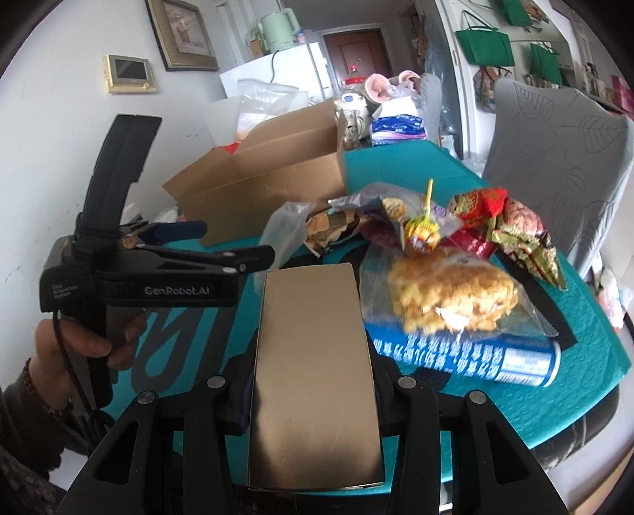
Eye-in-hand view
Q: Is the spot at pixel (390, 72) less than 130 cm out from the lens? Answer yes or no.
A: no
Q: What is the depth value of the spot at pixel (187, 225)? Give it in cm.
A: Measured from the camera, the spot at pixel (187, 225) is 21.8 cm away.
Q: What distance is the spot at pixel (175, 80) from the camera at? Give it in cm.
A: The spot at pixel (175, 80) has a depth from the camera of 65.6 cm.
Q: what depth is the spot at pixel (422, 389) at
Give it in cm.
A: From the viewpoint of this photo, the spot at pixel (422, 389) is 6.9 cm away.
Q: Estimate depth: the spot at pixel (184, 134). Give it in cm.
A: The distance between the lens and the spot at pixel (184, 134) is 76.3 cm.
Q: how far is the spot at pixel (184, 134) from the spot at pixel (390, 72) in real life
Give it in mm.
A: distance from the spot at pixel (390, 72) to the spot at pixel (184, 134) is roughly 3635 mm
